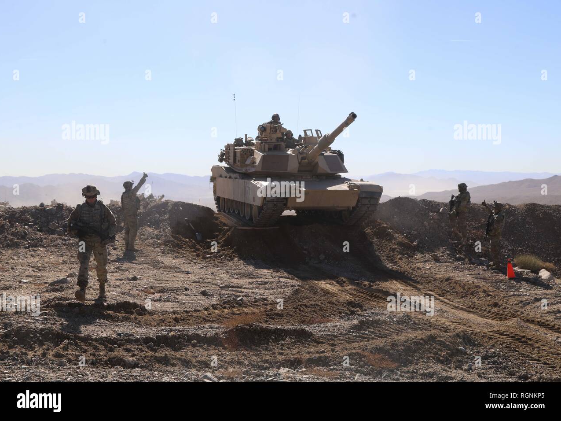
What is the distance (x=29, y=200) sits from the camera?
3071 inches

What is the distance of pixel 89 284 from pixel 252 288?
3131 millimetres

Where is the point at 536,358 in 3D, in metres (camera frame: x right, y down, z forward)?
(3.45, 2.00, 7.60)

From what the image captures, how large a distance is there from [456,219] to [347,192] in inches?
126

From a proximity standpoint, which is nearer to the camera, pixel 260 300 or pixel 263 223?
pixel 260 300

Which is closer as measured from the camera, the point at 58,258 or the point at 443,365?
the point at 443,365

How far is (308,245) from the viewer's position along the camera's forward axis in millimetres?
15453

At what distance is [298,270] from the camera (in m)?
13.8

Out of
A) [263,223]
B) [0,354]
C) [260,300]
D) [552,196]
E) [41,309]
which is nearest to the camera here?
[0,354]

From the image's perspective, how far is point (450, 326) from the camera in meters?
8.97

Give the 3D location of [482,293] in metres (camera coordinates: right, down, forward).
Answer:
(4.18, 1.72, 11.67)

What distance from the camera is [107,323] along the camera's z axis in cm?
802

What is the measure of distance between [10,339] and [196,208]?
12.8 meters

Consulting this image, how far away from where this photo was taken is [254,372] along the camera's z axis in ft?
21.8

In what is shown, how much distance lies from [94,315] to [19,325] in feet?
3.85

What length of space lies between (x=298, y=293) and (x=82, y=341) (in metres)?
4.81

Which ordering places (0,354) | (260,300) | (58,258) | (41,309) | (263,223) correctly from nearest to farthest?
(0,354) < (41,309) < (260,300) < (58,258) < (263,223)

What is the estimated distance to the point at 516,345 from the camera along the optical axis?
8.17 meters

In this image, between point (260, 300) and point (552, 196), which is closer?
point (260, 300)

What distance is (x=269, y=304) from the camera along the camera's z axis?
33.2 feet

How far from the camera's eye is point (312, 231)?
15.9m

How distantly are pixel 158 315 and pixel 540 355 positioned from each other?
558 cm

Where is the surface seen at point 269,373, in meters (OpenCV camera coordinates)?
(-0.13, 1.92, 6.63)
